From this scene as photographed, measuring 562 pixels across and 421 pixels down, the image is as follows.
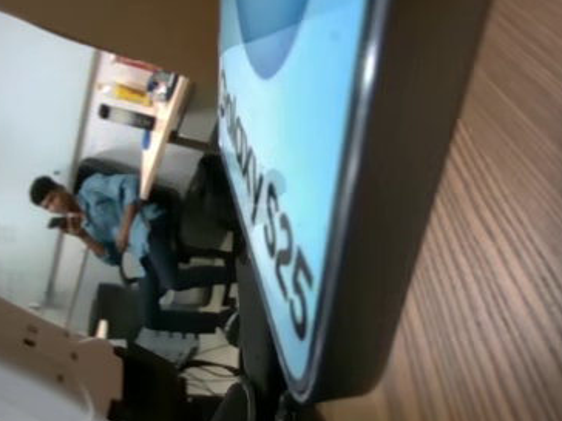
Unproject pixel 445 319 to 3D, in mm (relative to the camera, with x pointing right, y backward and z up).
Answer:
(91, -276, -61)

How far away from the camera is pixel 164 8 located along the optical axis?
26.78 inches

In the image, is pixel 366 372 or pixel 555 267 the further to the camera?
pixel 555 267

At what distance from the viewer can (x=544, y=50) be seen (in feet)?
0.826

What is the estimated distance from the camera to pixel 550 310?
0.722ft

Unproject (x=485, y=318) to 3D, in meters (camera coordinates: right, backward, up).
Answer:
(0.103, -0.252, -0.054)

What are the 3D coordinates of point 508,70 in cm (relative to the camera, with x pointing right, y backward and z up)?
(12.2, -27.1, 7.5)

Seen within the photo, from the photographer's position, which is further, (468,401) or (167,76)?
(167,76)

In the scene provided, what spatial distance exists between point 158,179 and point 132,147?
0.242 m

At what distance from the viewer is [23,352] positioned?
282 millimetres

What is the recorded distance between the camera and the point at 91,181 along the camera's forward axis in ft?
8.641

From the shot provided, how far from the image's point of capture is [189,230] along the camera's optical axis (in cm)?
251.4

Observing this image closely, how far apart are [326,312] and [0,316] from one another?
301mm

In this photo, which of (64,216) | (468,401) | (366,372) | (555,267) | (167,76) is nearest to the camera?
(366,372)

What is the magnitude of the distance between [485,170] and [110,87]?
2.305 meters

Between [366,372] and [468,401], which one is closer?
[366,372]

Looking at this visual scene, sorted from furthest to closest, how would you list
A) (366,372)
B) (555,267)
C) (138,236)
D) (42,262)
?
(42,262), (138,236), (555,267), (366,372)

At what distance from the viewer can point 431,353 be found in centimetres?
28.1

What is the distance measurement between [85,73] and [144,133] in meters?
0.402

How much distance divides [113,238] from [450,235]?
2555mm

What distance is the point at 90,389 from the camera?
30.3cm

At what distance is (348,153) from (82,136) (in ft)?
9.198

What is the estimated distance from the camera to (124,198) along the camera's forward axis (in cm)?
258.6
